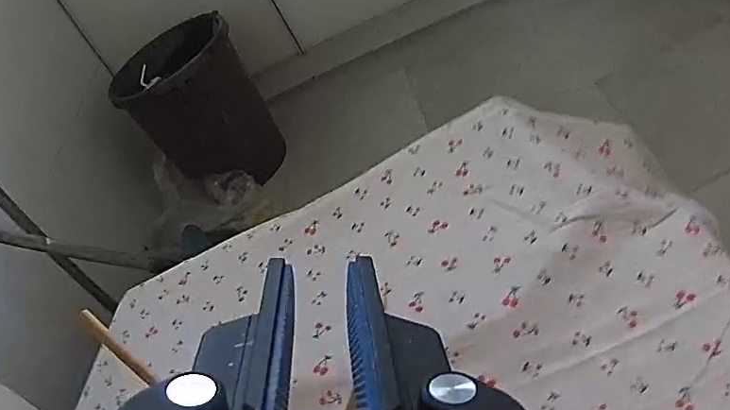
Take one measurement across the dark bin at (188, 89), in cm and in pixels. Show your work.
Actual size ≈ 21.4 cm
Opposite edges: (150, 138), (254, 87)
Apparent size = √((254 - 150)² + (138 - 87)²) = 116 px
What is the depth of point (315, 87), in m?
1.30
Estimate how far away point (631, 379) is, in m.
0.31
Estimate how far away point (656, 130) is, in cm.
76.4
